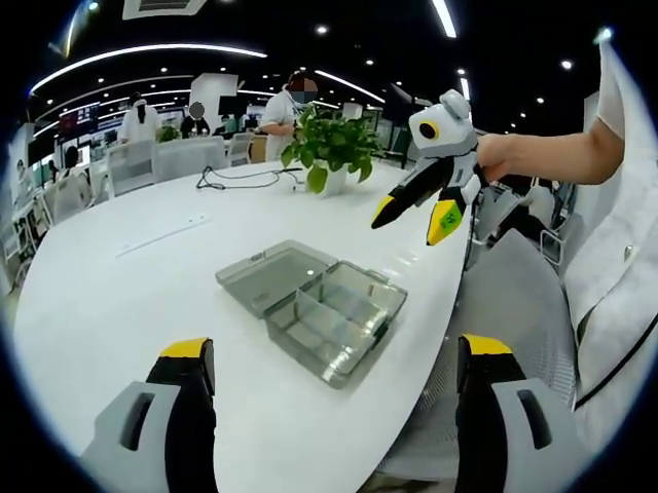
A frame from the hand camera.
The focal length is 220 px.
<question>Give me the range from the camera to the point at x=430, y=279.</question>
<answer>roughly 393 millimeters</answer>
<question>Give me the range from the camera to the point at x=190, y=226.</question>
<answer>roughly 450 millimeters</answer>
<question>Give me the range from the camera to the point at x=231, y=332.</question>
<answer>roughly 237 millimeters</answer>
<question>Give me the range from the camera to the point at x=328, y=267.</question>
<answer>roughly 313 millimeters</answer>
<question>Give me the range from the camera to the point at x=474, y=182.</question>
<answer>roughly 188 millimeters</answer>
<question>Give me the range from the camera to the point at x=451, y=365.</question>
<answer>roughly 222 millimeters</answer>
